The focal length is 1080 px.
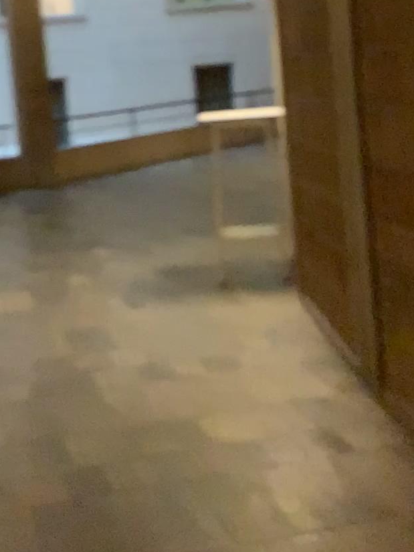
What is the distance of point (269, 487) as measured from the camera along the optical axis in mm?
4050

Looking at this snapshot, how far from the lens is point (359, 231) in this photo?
4931 mm

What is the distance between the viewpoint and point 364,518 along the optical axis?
3.77 m

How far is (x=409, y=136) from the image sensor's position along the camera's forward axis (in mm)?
4219

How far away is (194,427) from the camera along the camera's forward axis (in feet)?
15.4
